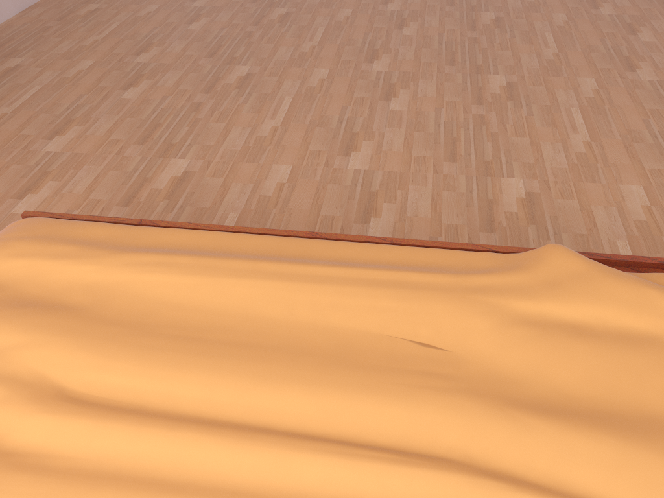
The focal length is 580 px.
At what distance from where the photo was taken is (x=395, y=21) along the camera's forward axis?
3.03 m

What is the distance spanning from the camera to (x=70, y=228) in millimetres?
1223

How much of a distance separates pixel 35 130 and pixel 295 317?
1.74 meters

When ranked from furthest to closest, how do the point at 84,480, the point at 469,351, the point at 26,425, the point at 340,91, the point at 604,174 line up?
the point at 340,91
the point at 604,174
the point at 469,351
the point at 26,425
the point at 84,480

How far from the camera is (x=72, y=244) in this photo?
45.5 inches

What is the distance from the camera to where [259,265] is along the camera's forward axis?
3.57 ft

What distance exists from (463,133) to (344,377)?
1457 mm

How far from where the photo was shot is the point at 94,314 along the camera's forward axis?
101cm

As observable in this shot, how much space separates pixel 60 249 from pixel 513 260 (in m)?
0.89

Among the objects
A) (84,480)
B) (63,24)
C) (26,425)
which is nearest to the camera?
(84,480)

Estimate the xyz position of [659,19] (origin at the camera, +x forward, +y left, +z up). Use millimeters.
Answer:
(2936, -1674, 1174)

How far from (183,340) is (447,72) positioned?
197 centimetres

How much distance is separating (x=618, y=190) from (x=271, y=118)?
1258mm

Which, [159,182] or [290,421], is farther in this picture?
[159,182]

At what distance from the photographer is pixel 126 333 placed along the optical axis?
0.96 metres

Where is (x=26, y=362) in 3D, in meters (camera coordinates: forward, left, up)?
(0.92, 0.49, -0.18)

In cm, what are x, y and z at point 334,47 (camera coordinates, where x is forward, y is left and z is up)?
(278, -1, 98)

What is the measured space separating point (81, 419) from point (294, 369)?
1.03ft

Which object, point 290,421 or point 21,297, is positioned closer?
point 290,421

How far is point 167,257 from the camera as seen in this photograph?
1.11 meters

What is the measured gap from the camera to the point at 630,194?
179 centimetres

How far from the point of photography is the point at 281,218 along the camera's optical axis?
1.75 metres

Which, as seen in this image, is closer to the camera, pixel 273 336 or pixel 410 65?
pixel 273 336
